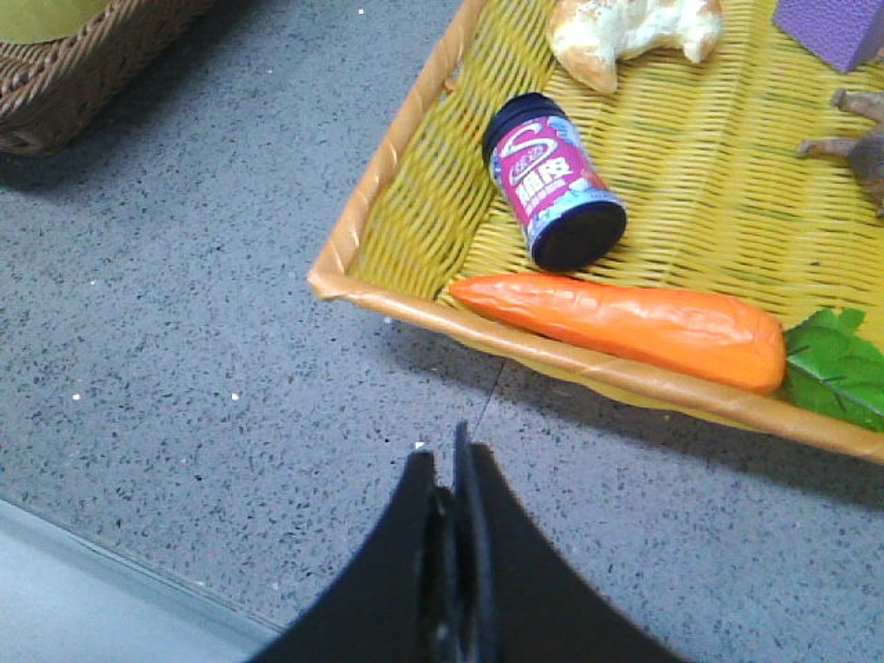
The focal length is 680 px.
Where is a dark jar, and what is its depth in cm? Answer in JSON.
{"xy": [554, 178], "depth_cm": 31.0}
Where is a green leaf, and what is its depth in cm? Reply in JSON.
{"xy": [839, 368], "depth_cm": 26.1}
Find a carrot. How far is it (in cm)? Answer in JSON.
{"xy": [620, 326], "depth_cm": 28.4}
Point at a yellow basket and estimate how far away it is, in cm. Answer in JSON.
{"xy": [402, 131], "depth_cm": 31.7}
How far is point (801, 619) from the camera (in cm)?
25.5
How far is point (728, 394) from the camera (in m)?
0.234
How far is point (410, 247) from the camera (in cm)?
31.2
